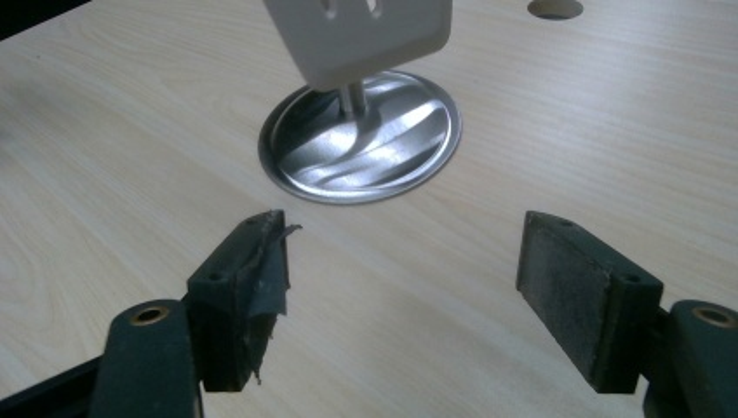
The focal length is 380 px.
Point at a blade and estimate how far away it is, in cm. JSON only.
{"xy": [359, 33], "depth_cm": 12.6}
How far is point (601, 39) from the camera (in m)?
0.32
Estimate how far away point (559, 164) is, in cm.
23.8
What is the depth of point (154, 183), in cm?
27.0
